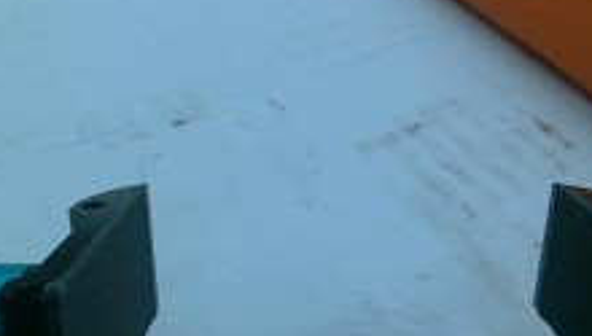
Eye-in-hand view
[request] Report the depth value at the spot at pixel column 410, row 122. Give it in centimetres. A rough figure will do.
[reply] Roughly 20 centimetres.
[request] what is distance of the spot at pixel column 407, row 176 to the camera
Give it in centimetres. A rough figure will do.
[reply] Roughly 18 centimetres.
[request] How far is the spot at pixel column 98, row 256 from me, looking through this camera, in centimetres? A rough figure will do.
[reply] Roughly 8 centimetres.
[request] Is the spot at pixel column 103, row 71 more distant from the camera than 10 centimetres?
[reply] Yes.
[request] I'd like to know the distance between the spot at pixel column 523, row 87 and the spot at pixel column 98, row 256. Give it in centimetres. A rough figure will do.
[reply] Roughly 19 centimetres.
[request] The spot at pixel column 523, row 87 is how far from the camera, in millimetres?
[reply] Roughly 223 millimetres.
